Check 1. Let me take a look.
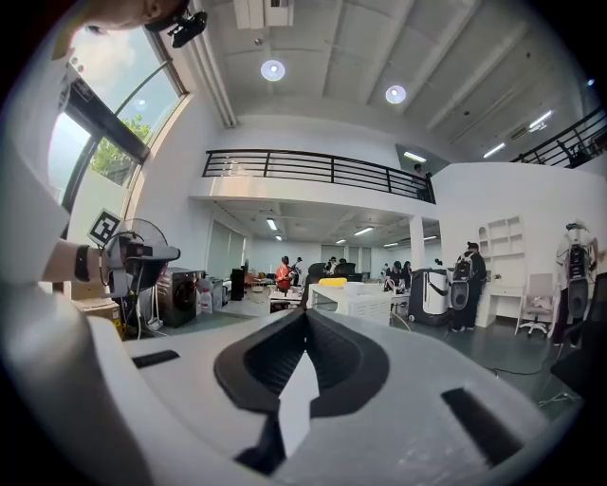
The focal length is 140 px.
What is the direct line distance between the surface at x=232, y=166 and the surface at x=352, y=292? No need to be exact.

368 centimeters.

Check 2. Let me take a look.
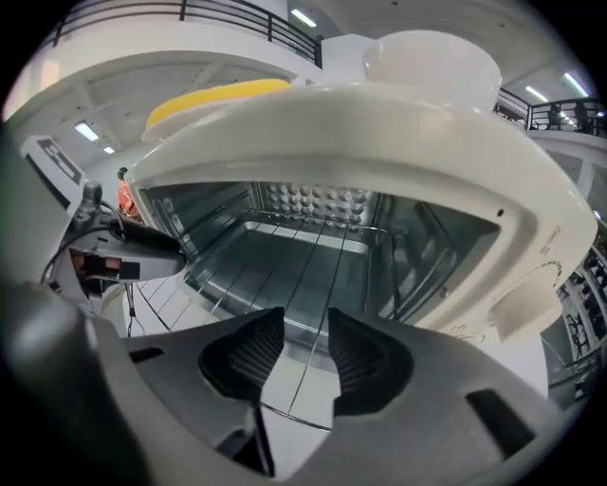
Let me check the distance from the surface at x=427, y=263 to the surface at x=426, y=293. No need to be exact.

2 centimeters.

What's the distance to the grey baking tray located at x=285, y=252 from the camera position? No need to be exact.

27 centimeters.

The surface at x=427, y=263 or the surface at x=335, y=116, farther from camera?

The surface at x=427, y=263.

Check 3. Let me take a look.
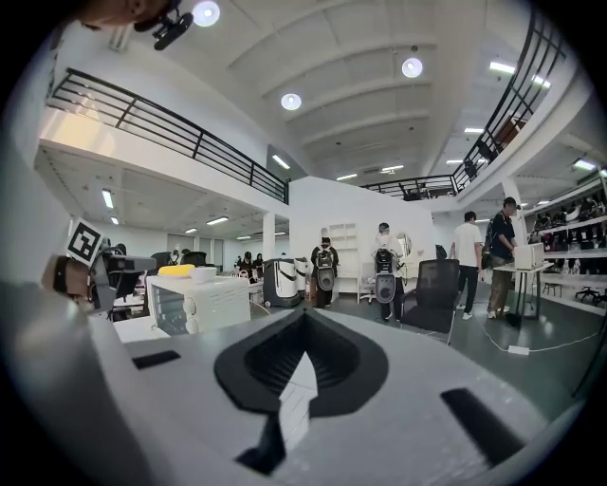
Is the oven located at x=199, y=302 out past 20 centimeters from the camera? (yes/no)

Yes.

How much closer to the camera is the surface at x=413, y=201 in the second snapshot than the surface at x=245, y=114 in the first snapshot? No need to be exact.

298 centimeters.

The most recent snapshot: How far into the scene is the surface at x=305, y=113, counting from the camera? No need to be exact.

379 centimeters.

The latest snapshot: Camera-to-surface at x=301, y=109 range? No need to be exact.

366 centimeters.

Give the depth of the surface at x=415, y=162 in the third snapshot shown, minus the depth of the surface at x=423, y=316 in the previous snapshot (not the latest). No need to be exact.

419 centimeters.

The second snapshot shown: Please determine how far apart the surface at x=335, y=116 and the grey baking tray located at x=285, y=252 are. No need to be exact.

25 centimeters.

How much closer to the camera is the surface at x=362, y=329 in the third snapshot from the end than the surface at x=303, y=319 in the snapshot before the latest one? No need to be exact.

10 centimeters.

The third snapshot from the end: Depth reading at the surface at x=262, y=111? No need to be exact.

311 centimeters.

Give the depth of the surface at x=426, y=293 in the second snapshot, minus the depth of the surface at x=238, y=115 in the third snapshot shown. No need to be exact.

-289 centimeters.

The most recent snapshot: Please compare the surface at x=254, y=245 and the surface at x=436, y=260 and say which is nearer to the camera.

The surface at x=436, y=260.

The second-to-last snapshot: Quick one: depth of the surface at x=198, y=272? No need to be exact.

22 centimeters.

